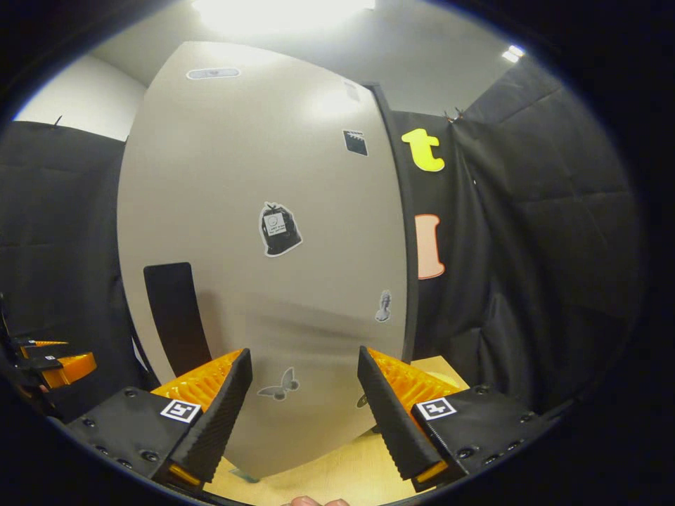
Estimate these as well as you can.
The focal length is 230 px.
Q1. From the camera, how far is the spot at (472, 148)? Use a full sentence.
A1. From the viewpoint of this photo, the spot at (472, 148) is 809 millimetres away.

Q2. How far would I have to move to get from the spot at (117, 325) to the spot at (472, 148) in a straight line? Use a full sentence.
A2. Measured in 3D, the distance from the spot at (117, 325) to the spot at (472, 148) is 1826 millimetres.

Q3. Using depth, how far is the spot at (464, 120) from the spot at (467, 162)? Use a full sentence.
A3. The vector from the spot at (464, 120) to the spot at (467, 162) has a length of 259 millimetres.

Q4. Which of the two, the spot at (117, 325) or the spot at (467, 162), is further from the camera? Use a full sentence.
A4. Between the spot at (467, 162) and the spot at (117, 325), the one that lies farther from the camera is the spot at (467, 162).

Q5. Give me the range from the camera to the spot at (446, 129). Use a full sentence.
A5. Measured from the camera, the spot at (446, 129) is 932 millimetres away.

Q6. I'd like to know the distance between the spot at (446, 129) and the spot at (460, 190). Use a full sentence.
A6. A string stretched from the spot at (446, 129) to the spot at (460, 190) would measure 406 millimetres.

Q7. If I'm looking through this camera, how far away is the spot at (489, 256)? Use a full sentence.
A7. By my estimate, the spot at (489, 256) is 864 millimetres from the camera.

